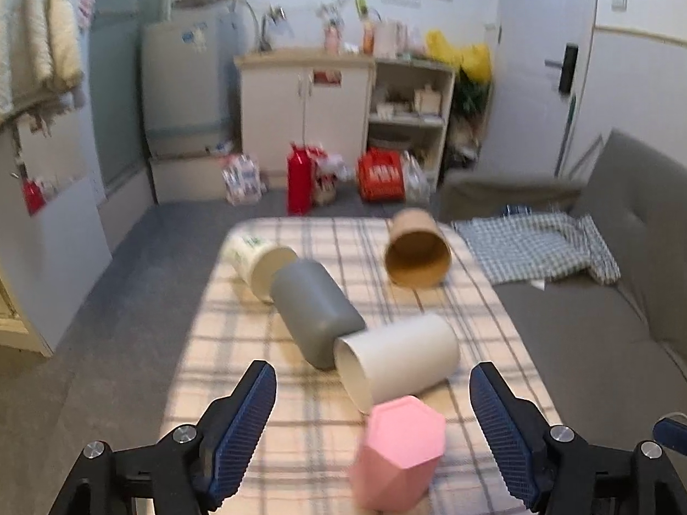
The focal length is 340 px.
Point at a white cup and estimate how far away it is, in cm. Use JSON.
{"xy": [396, 362], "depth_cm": 27.4}
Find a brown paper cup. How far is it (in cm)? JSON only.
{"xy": [418, 255], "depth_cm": 51.0}
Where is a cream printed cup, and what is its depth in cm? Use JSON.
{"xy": [256, 263], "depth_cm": 36.8}
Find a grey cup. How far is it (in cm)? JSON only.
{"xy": [316, 313], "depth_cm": 31.2}
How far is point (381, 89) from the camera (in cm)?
180.4
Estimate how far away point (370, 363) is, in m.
0.266
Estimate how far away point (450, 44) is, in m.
1.798
